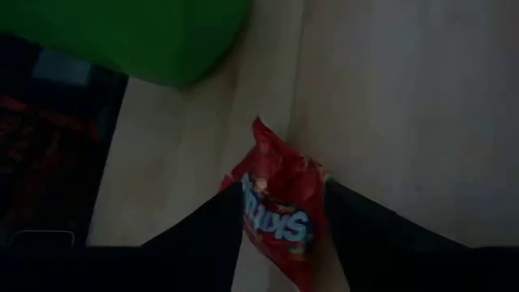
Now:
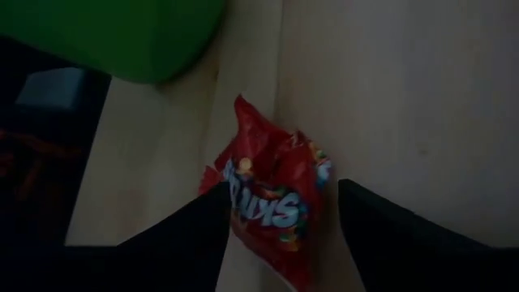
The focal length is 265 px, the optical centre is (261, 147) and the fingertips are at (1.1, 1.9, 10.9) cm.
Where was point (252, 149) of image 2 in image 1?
[268, 170]
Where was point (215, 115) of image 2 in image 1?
[233, 124]
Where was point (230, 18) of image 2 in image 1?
[251, 25]
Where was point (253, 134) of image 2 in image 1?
[269, 157]
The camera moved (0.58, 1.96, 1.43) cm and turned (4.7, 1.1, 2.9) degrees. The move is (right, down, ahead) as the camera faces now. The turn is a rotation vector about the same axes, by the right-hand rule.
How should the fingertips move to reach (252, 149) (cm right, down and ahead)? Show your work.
In image 1: (268, 170)
Lens distortion: small
Without the rotation = (268, 170) rotated by (-4.7, -1.1, -2.9) degrees = (265, 192)
Shift in y = 192 - 149 = 43 px
Pixels from centre = 192 - 147 = 45 px
Depth = (focal length * move down - pixels from centre * move ahead) / shift = (265 * 1.96 - 45 * 1.43) / 43 = (519.4 - 64.35) / 43 = 455.05 / 43 = 10.6 cm
Right of the camera = (x - centre x) * depth / focal length = (252 - 261) * 10.6 / 265 = -0.4 cm
Down from the camera = (y - centre y) * depth / focal length = (149 - 147) * 10.6 / 265 = 0.1 cm
Offset = (right, down, depth) - fingertips = (-0.4, 0.1, 10.6) - (1.1, 1.9, 10.9) = (-1.5, -1.8, -0.3) cm
Between the fingers? maybe
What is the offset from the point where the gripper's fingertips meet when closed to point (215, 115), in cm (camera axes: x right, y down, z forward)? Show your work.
In image 1: (233, 124)
Lens distortion: small
Without the rotation = (233, 124) rotated by (-4.7, -1.1, -2.9) degrees = (227, 147)
Shift in y = 147 - 115 = 32 px
Pixels from centre = 147 - 147 = 0 px
Depth = (focal length * move down - pixels from centre * move ahead) / shift = (265 * 1.96 - 0 * 1.43) / 32 = (519.4 - 0) / 32 = 519.4 / 32 = 16.2 cm
Right of the camera = (x - centre x) * depth / focal length = (215 - 261) * 16.2 / 265 = -2.8 cm
Down from the camera = (y - centre y) * depth / focal length = (115 - 147) * 16.2 / 265 = -2.0 cm
Offset = (right, down, depth) - fingertips = (-2.8, -2.0, 16.2) - (1.1, 1.9, 10.9) = (-3.9, -3.9, 5.3) cm
Between the fingers? no
